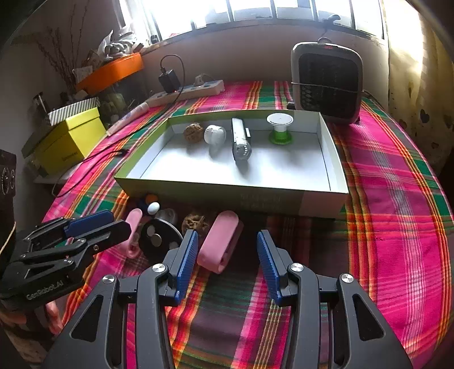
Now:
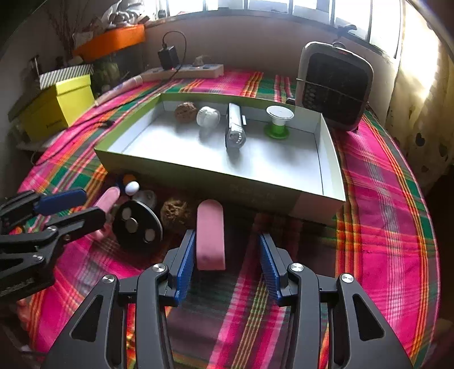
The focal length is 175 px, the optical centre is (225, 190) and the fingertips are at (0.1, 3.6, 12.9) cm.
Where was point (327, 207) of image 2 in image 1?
[332, 202]
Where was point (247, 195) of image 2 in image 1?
[257, 202]
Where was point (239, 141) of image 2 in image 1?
[245, 153]
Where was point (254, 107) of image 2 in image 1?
[256, 118]
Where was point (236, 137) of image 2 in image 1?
[243, 150]
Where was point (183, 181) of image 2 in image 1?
[198, 197]
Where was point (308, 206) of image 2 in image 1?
[314, 204]
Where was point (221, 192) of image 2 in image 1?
[233, 202]
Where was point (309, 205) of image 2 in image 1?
[315, 202]
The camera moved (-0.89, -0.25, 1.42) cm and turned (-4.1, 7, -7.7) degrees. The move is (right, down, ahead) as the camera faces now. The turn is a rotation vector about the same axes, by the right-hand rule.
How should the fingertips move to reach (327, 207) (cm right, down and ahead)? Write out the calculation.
Match in image 1: (332, 202)
Lens distortion: large, but it mostly cancels out here
With the camera's turn undone = (332, 202) rotated by (4.1, -7, 7.7) degrees = (303, 201)
Disparity in x = 303 − 327 = -24 px
Pixels from centre = 303 − 225 = 78 px
Depth = (focal length × move right − pixels from centre × move ahead) ÷ disparity = (175 × (-0.89) − 78 × 1.42) ÷ (-24) = (-155.75 − 110.76) ÷ (-24) = -266.51 ÷ (-24) = 11.1 cm
Right of the camera ≈ 7.3 cm
Down from the camera ≈ 1.3 cm
From the fingertips = (right, down, depth) − fingertips = (7.3, 1.3, 11.1) − (0.1, 3.6, 12.9) = (7.2, -2.3, -1.8) cm
If I closed now, would that point be between the fingertips? no
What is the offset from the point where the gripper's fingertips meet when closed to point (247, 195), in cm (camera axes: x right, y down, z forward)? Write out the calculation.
Match in image 1: (257, 202)
Lens distortion: too large to triangulate
Estimated depth ≈ 13.0 cm
Right of the camera = (x − centre x) × depth ÷ focal length = (247 − 225) × 13.0 ÷ 175 = 1.6 cm
Down from the camera = (y − centre y) × depth ÷ focal length = (195 − 190) × 13.0 ÷ 175 = 0.4 cm
From the fingertips = (right, down, depth) − fingertips = (1.6, 0.4, 13.0) − (0.1, 3.6, 12.9) = (1.5, -3.2, 0.1) cm
If I closed now, would that point be between the fingertips? no
